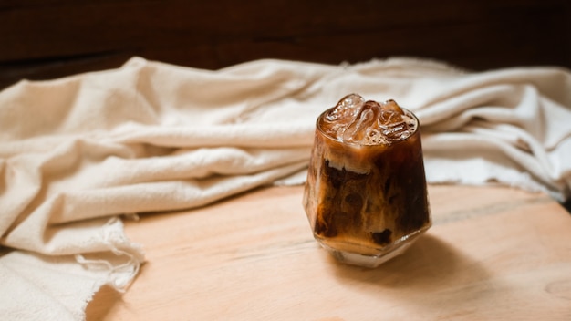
<question>I need the length of the glass rim seen at (x=366, y=145). Answer in cm.</question>
<answer>about 7.4 centimetres</answer>
